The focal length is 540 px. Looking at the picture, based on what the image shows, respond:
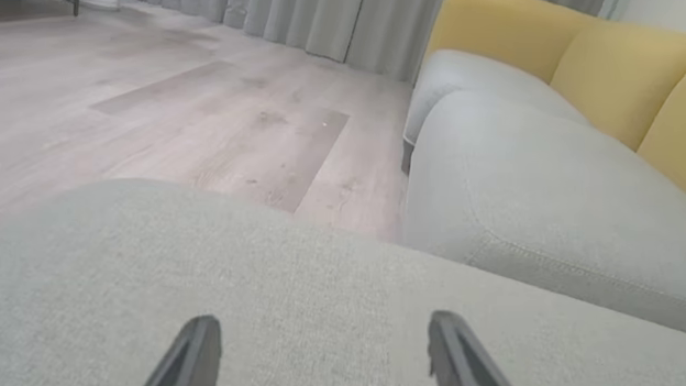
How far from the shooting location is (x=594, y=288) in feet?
2.182

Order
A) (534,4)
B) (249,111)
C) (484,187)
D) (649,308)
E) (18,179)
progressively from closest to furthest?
1. (649,308)
2. (484,187)
3. (18,179)
4. (249,111)
5. (534,4)

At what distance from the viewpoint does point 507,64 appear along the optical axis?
9.291 feet

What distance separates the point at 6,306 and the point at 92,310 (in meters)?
0.045

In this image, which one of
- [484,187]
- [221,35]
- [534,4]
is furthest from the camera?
[221,35]

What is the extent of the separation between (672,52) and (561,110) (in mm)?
350

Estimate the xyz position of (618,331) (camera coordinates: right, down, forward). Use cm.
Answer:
(22.3, 11.2, 42.9)

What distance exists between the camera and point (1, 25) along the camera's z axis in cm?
226.6

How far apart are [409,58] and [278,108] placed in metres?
1.776

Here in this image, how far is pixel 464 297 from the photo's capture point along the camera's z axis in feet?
1.350

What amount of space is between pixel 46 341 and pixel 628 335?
0.418 metres

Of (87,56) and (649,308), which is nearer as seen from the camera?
(649,308)

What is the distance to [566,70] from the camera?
2.575 metres

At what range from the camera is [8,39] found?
2112 mm

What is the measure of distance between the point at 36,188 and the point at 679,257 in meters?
1.180

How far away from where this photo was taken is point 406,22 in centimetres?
375.2

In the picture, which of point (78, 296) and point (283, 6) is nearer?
point (78, 296)

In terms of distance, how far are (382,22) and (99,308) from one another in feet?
12.106

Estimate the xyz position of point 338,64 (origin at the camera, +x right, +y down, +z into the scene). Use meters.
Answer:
(-0.039, -0.832, 3.740)

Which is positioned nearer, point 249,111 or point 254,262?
point 254,262

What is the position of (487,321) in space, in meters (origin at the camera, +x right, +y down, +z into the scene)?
(0.104, 0.093, 0.383)

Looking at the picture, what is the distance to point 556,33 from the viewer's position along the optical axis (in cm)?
275.2

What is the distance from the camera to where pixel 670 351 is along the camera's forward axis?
0.420 metres
